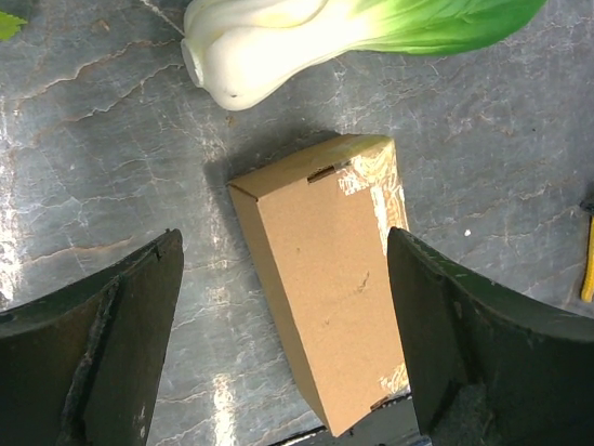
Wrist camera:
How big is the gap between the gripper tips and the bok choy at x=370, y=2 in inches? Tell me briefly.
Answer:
approx 5.6 inches
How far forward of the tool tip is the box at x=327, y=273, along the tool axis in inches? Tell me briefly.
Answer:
About 1.7 inches.
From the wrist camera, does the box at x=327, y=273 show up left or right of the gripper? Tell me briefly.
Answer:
Right!
